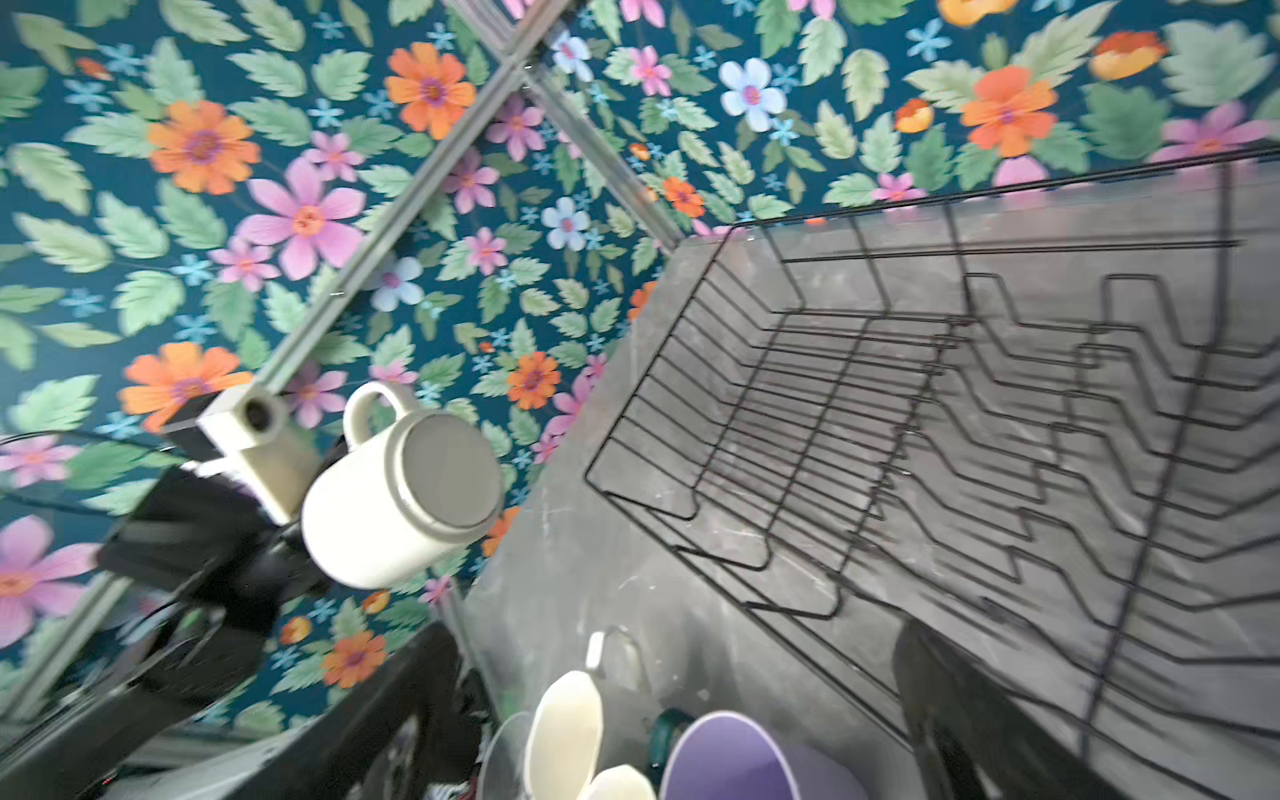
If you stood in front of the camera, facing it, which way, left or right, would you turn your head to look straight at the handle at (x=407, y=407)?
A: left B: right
B: right

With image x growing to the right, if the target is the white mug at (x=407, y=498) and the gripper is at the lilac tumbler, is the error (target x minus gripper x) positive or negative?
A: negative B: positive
A: negative

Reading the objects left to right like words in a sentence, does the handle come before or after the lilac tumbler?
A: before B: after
A: before

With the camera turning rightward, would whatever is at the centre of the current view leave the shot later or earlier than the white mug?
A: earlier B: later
B: later

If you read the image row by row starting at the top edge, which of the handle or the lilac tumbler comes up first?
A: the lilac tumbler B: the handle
B: the handle

